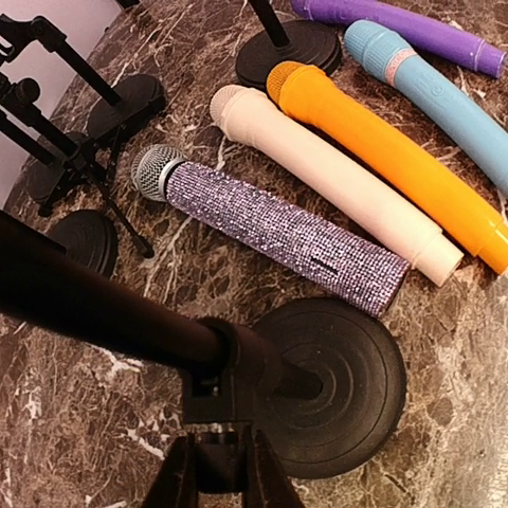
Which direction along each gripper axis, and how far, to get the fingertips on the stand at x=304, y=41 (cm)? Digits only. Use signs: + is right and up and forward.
[8.6, 15.4, 30.1]
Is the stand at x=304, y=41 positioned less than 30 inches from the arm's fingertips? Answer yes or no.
yes
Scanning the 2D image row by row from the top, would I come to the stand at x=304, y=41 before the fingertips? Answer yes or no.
yes
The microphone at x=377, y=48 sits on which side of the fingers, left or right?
right
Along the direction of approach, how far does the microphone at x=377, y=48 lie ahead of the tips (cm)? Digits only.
22.4
